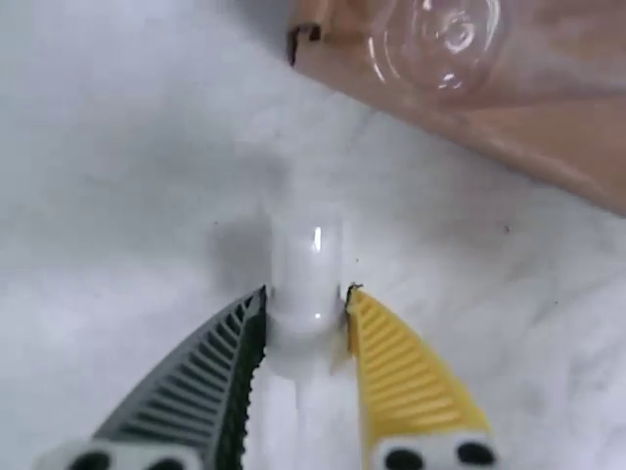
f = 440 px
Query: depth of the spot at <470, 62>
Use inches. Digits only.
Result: 5.3
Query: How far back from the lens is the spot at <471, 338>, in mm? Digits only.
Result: 154
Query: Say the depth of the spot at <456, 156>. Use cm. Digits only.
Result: 14.4
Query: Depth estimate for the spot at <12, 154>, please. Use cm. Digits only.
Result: 13.1
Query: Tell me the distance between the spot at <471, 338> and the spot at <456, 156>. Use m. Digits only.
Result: 0.063
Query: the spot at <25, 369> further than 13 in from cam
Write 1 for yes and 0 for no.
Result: 0
